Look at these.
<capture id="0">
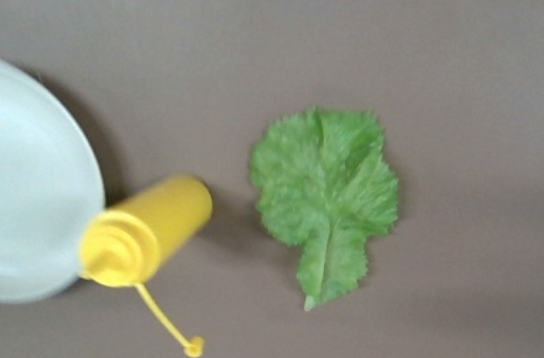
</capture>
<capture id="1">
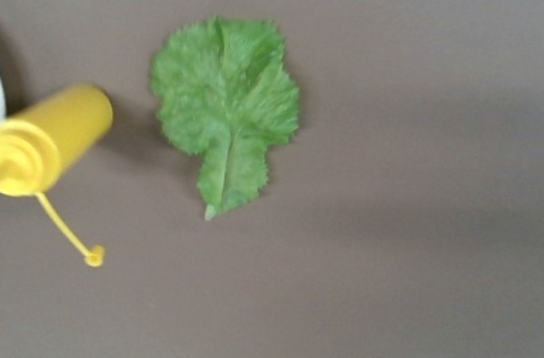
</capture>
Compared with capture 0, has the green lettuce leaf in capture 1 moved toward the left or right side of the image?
left
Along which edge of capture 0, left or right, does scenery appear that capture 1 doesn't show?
left
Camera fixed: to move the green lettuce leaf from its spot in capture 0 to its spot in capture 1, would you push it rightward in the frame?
no
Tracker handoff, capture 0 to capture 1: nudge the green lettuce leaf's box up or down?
up
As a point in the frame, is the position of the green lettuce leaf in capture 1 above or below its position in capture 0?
above
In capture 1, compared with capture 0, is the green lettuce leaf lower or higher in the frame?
higher
